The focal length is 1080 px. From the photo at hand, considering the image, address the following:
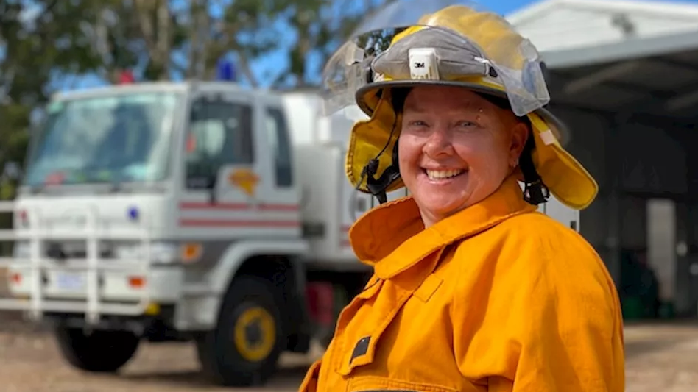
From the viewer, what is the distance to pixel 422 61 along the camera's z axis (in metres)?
2.18

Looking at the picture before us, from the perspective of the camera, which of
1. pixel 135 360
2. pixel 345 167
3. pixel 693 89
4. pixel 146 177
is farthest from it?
pixel 693 89

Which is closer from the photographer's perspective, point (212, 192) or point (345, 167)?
point (345, 167)

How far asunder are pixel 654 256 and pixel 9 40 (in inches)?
594

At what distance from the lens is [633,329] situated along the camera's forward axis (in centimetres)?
1707

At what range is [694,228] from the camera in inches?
830

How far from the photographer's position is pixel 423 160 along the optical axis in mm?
2270

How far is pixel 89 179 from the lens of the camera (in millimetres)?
9475

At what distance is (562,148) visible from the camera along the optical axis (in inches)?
88.3

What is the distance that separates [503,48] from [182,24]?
1921 centimetres

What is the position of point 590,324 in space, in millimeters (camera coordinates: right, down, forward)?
(417, 223, 1875)

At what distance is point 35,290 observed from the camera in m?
9.63

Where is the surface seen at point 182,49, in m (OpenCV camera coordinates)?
(-3.37, -2.97, 21.93)

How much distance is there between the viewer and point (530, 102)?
2.13m

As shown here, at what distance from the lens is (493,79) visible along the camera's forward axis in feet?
7.08

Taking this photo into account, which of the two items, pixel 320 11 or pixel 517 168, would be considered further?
pixel 320 11

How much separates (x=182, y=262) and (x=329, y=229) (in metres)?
1.71

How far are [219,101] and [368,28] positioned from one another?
21.6ft

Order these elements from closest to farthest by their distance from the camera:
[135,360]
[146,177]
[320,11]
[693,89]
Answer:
1. [146,177]
2. [135,360]
3. [693,89]
4. [320,11]

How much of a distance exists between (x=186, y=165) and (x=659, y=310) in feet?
43.2

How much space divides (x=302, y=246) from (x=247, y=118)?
131 centimetres

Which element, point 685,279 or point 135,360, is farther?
point 685,279

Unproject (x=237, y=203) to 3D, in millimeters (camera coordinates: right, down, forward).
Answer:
(-980, 65, 9497)
